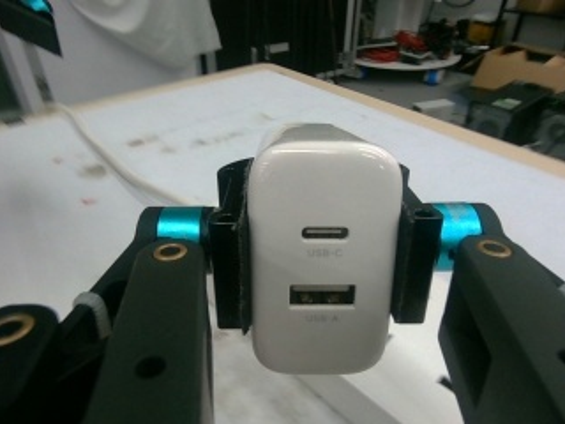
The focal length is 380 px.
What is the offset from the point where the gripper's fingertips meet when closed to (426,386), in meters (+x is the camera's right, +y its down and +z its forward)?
(0.052, 0.064, 0.047)

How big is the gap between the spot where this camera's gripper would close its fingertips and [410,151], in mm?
324

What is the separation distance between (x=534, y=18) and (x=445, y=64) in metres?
0.638

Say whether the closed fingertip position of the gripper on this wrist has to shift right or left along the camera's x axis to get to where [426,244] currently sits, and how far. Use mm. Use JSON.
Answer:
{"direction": "right", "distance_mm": 25}

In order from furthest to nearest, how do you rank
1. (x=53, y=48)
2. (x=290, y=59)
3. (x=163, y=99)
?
1. (x=290, y=59)
2. (x=163, y=99)
3. (x=53, y=48)

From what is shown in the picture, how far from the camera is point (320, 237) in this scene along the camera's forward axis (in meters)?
0.089

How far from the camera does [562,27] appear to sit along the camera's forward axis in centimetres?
227.0

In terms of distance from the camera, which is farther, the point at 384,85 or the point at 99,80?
the point at 384,85

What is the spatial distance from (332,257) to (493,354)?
0.038 m

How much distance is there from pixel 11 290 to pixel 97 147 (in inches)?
7.71

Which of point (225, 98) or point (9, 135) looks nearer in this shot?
point (9, 135)

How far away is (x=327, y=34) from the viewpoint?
7.551 feet

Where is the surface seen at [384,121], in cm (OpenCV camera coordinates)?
(12.3, -11.0, 46.7)

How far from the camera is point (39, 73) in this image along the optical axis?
1.714m

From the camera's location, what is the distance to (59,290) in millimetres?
246

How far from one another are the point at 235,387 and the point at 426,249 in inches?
5.59

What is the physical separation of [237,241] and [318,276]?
0.071 feet

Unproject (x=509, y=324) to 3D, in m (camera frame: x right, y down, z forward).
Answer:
(0.034, 0.017, 0.058)

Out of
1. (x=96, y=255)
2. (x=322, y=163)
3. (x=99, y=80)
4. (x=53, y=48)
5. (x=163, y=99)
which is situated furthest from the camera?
(x=99, y=80)

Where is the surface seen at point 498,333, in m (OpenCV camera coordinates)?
(0.034, 0.019, 0.061)

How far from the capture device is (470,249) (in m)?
0.077

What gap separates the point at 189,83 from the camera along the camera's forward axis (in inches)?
23.18

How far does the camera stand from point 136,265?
7.3 cm

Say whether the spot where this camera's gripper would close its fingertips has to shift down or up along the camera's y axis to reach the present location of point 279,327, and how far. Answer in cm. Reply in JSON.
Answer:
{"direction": "down", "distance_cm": 2.0}

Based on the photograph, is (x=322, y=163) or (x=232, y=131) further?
(x=232, y=131)

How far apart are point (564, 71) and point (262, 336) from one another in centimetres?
201.8

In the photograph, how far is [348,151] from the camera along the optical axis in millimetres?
84
